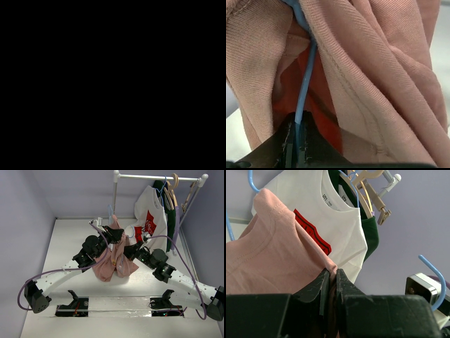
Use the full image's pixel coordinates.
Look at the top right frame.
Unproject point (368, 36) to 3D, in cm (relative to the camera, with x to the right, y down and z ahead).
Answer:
(1.3, -2.1, 11.3)

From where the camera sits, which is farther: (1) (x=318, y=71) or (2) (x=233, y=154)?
(2) (x=233, y=154)

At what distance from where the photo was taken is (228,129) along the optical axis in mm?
674

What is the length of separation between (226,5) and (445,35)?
1.966ft

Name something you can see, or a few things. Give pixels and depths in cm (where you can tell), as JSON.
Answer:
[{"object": "light-blue wire hanger", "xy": [305, 84]}, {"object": "pink fabric", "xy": [382, 47], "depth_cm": 11.8}]

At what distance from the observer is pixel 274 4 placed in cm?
10.6

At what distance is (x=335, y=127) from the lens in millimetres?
149

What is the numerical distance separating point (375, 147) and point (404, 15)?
0.071 m

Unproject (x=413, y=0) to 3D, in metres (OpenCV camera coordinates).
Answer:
(0.037, -0.042, 0.128)

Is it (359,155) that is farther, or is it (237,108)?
(237,108)

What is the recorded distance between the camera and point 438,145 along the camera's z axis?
0.469 ft

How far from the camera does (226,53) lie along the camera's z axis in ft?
0.341

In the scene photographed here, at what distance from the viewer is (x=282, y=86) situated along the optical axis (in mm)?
133

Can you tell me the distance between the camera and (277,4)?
10.7 centimetres

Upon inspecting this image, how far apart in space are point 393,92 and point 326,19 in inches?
2.03

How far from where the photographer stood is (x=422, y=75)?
13.9 cm

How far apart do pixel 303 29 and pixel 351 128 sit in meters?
0.059
